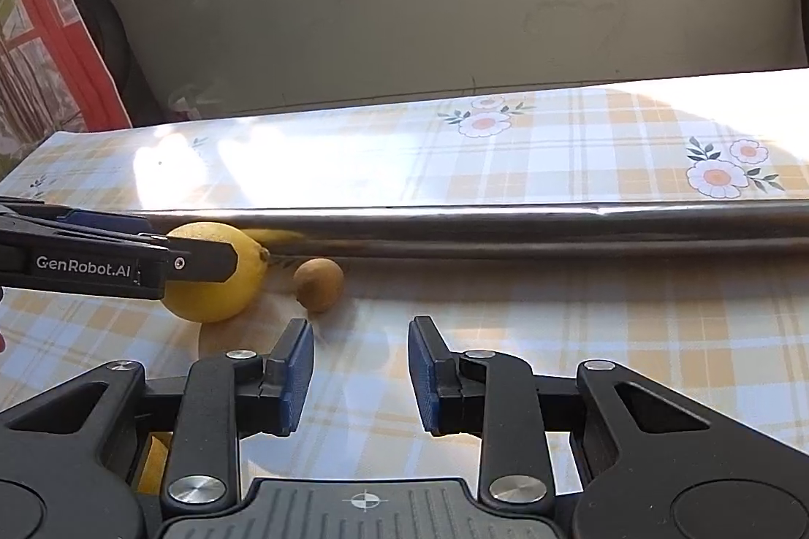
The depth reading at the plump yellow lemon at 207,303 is 27.0 cm.
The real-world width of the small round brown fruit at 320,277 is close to 2.5 cm.
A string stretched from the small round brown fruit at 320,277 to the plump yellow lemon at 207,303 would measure 6.0 cm.
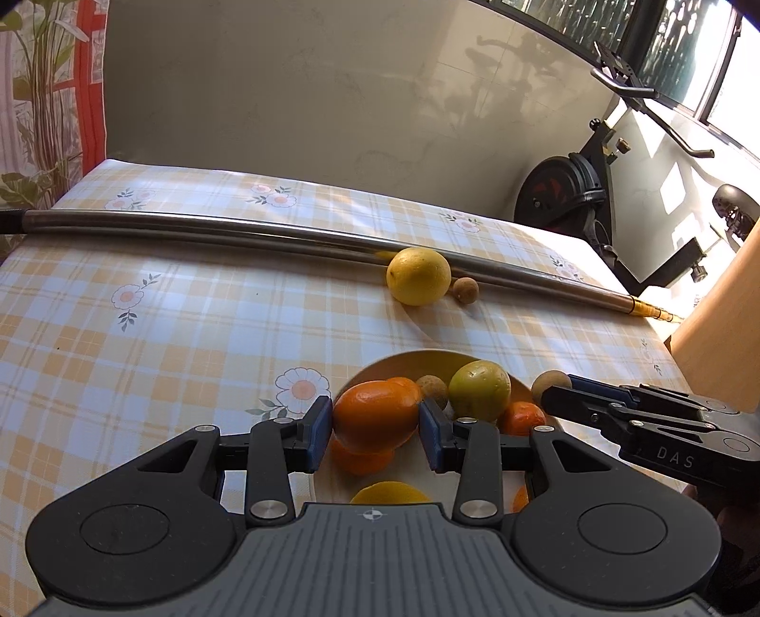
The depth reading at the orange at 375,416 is 13.3 cm.
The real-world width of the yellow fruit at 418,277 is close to 5.9 cm.
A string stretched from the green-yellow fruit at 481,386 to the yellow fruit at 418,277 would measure 11.7 cm.
